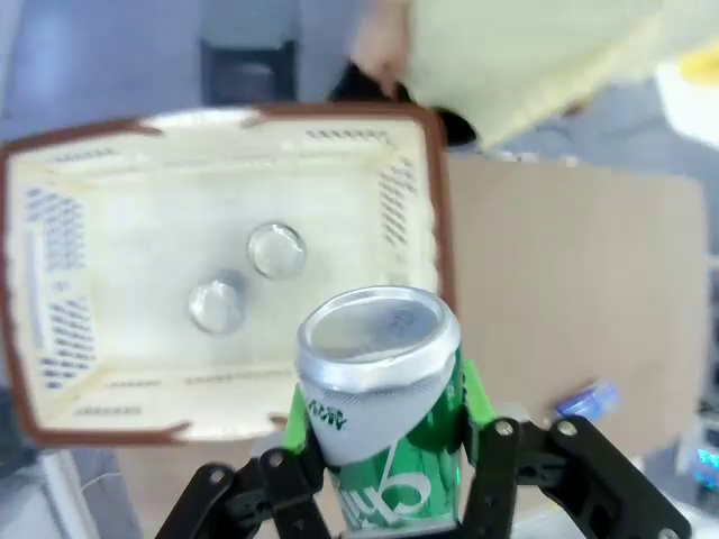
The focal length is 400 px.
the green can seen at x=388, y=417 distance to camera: 0.105 m.
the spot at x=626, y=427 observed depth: 0.663 m.
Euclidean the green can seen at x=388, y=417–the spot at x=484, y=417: 0.031 m.
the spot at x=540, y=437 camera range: 0.105 m.
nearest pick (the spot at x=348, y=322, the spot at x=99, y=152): The spot at x=348, y=322.
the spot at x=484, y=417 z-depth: 0.113 m.
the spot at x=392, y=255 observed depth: 0.449 m.
